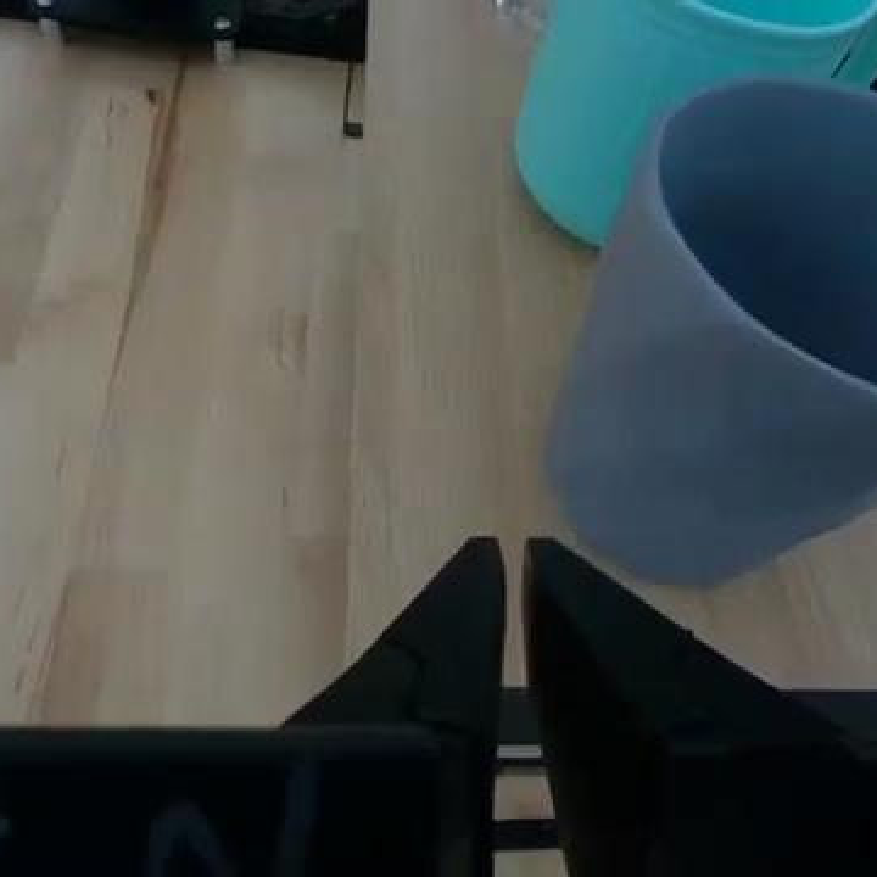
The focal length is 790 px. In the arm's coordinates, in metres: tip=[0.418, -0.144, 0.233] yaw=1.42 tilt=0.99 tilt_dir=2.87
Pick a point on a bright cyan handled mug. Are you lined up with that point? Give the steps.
Bright cyan handled mug: pixel (600, 123)
Spot straight below the gripper: (361, 858)
Error right in the image ≈ 0.040 m
Error up in the image ≈ 0.168 m
Image right, in the arm's axes = (cos(yaw), sin(yaw)) = (cos(1.42), sin(1.42)) = (0.150, 0.989)
Image up, in the arm's axes = (-sin(yaw), cos(yaw)) = (-0.989, 0.150)
Move = error right * image right + error up * image up = 0.040 * (0.150, 0.989) + 0.168 * (-0.989, 0.150) = (-0.160, 0.065) m
Target = tip + move = (0.418, -0.144) + (-0.160, 0.065) = (0.258, -0.079) m
Length of the move = sqrt((-0.160)^2 + 0.065^2) = 0.173 m
Lined up (within 0.02 m)? 0.173 >= 0.02, so no
